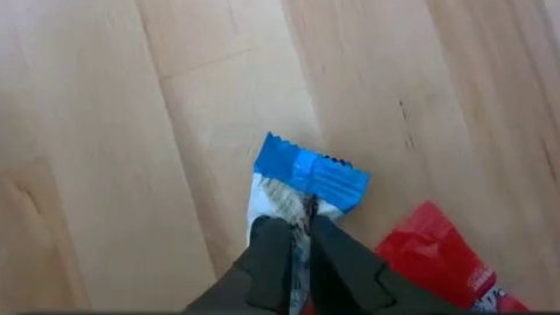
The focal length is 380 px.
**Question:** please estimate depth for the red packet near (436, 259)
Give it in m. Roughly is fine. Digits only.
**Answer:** 0.11

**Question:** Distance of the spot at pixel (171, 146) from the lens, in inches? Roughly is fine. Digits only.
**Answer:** 5

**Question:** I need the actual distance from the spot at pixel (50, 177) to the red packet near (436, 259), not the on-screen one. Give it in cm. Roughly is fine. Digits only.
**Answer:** 13

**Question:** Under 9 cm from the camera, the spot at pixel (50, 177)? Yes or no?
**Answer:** No.

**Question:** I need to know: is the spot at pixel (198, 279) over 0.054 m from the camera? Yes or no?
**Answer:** Yes.

